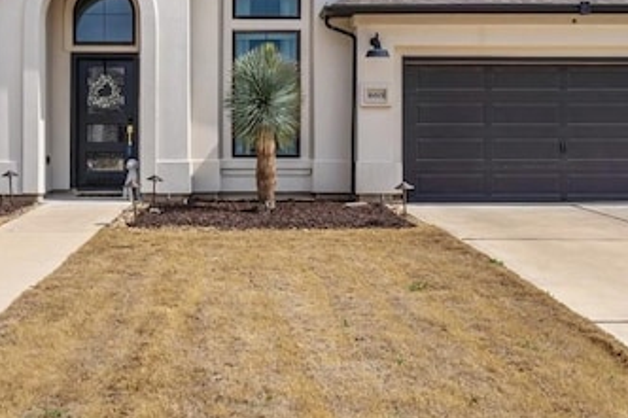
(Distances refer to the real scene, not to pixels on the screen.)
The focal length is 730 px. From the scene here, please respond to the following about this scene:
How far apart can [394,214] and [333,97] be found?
9.02 ft

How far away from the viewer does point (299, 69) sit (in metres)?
12.8

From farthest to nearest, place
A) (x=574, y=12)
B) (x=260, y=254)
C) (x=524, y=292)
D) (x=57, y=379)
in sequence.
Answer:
1. (x=574, y=12)
2. (x=260, y=254)
3. (x=524, y=292)
4. (x=57, y=379)

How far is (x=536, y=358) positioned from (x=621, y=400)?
29.2 inches

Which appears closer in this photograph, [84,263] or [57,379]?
[57,379]

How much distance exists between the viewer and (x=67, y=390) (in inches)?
170

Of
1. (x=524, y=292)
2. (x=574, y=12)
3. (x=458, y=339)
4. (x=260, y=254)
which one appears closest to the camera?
(x=458, y=339)

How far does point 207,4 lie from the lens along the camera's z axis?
1259cm

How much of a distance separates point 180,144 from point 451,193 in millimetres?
4802

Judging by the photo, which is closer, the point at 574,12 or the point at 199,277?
the point at 199,277

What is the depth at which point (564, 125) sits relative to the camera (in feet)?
43.0

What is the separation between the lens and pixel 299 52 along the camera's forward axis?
42.3 ft

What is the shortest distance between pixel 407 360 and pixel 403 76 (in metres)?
8.52

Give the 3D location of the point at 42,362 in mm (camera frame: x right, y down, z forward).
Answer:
(-1770, 993, 4782)

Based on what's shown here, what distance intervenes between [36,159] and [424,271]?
24.2 feet

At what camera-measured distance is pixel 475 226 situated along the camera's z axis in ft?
34.8

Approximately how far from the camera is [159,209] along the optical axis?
11.8 metres

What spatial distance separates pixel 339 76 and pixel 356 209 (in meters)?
2.59

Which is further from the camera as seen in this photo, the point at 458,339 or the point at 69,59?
the point at 69,59

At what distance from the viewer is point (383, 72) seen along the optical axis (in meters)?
12.5

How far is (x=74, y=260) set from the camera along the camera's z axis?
26.3ft

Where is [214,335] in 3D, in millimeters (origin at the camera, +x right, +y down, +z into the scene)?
(-735, 922, 5455)

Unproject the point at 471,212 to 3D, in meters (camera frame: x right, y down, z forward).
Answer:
(2.50, 0.04, 11.92)
